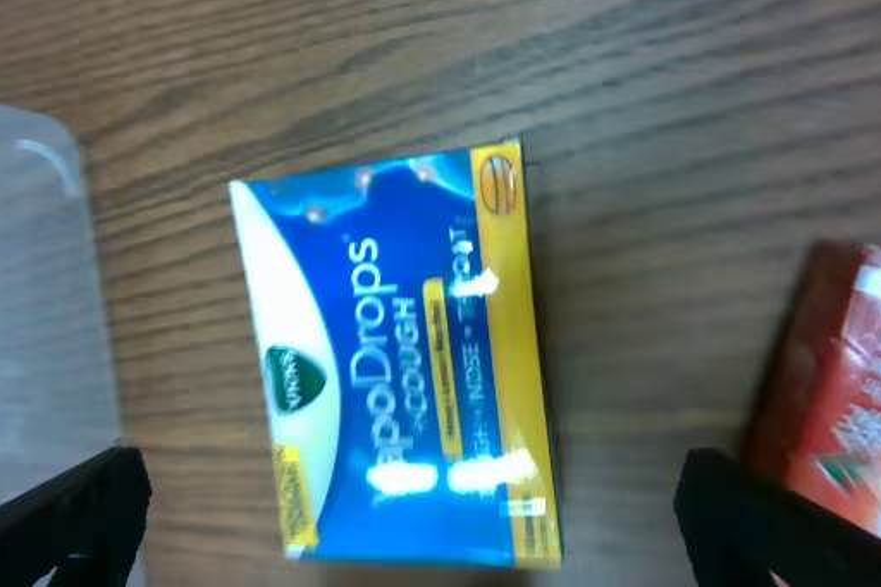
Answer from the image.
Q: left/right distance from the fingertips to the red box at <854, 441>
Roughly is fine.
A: Maybe 4 inches to the right.
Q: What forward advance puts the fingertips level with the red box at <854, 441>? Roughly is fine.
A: Approximately 1 inch.
